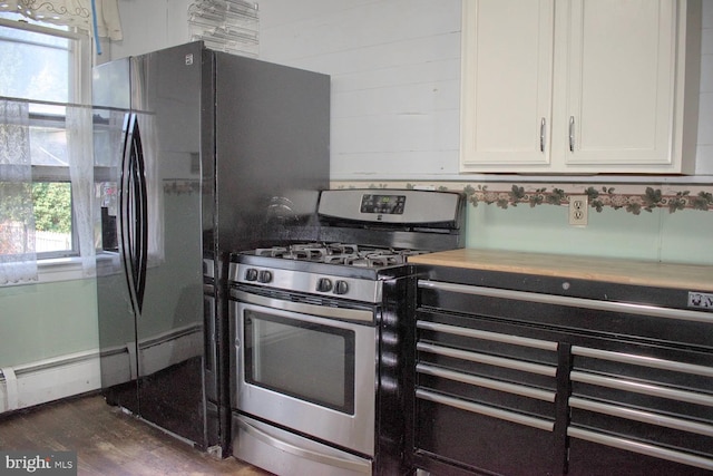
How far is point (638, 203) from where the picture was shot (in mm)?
2291

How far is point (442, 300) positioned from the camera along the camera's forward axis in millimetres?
2219

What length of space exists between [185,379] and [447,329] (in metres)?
1.29

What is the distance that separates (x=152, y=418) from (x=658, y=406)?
7.46ft

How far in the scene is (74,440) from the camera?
115 inches

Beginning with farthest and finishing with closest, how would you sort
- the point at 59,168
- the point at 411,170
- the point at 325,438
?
the point at 59,168
the point at 411,170
the point at 325,438

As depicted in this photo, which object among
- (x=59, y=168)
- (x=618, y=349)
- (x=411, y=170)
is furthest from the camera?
(x=59, y=168)

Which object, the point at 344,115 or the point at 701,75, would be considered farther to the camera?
the point at 344,115

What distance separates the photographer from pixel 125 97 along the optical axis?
9.70ft

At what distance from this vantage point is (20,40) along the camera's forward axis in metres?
3.34

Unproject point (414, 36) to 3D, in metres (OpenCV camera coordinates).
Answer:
(0.27, -0.94, 2.83)

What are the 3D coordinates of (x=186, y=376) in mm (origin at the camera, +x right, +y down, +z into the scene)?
(-774, 630, 2766)

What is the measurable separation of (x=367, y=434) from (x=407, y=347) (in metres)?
0.35

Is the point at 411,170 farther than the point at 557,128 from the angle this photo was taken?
Yes

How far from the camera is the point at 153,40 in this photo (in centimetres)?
397

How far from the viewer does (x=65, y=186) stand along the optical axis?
3.50m

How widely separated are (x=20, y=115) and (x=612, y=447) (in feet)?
10.4

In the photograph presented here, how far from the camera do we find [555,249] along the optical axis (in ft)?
8.16

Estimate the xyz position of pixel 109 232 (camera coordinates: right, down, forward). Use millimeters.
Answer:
(-1287, -29, 3164)

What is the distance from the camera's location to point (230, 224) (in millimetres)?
2684

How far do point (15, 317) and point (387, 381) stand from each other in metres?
2.25

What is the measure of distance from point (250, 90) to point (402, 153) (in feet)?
2.53

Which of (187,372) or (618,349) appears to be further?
(187,372)
